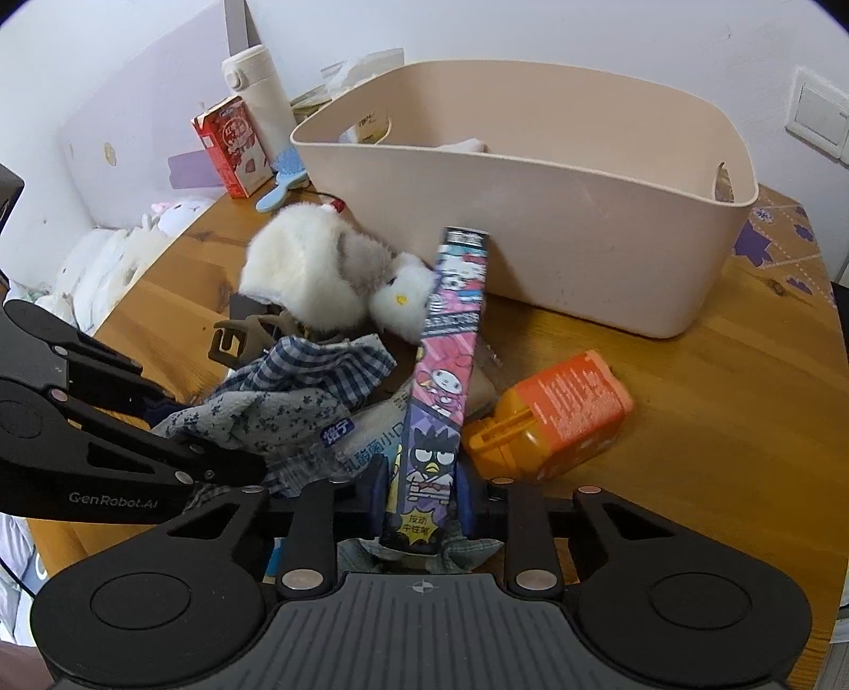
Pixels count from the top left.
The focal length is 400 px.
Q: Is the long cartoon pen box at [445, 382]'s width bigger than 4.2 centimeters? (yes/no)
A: No
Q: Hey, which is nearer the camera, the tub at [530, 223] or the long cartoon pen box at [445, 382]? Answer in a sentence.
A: Between the tub at [530, 223] and the long cartoon pen box at [445, 382], the lens is nearest to the long cartoon pen box.
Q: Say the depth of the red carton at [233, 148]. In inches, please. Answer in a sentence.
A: From where the picture was taken, the red carton at [233, 148] is about 15 inches away.
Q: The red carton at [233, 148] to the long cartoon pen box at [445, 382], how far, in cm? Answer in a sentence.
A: Between the red carton at [233, 148] and the long cartoon pen box at [445, 382], the distance is 43 centimeters.
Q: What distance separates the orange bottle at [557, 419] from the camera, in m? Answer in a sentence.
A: The distance from the camera to the orange bottle at [557, 419] is 0.16 meters.
